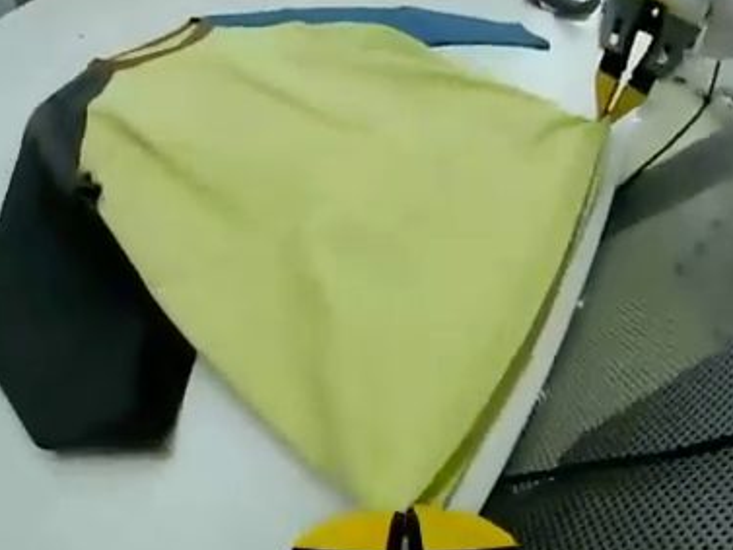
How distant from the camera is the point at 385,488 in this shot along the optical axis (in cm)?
13.7

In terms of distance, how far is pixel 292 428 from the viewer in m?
0.148

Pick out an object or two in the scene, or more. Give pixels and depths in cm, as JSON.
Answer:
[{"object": "yellow garment", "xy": [341, 228], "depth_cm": 20.8}, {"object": "dark sleeve", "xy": [69, 325], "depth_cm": 15.0}, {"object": "blue strip", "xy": [448, 30], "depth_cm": 42.9}]

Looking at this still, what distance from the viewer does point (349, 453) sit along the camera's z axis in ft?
0.472

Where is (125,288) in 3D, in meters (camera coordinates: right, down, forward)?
(-0.112, 0.003, 0.167)

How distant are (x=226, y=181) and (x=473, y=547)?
207mm

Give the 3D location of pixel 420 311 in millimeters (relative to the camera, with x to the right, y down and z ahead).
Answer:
(25, 17, 185)

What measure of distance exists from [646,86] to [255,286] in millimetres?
341

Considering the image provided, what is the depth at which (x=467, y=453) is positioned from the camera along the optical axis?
151 mm

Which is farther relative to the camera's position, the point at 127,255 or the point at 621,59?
the point at 621,59

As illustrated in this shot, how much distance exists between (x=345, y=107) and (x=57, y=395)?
0.810 feet

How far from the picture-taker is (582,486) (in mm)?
138

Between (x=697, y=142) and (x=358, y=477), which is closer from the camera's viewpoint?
(x=358, y=477)

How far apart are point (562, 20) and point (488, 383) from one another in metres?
0.820

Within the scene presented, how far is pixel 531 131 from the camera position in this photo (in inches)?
11.79

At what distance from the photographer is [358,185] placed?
0.230 metres

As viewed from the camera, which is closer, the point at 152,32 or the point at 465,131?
the point at 465,131

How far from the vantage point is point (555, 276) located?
212mm
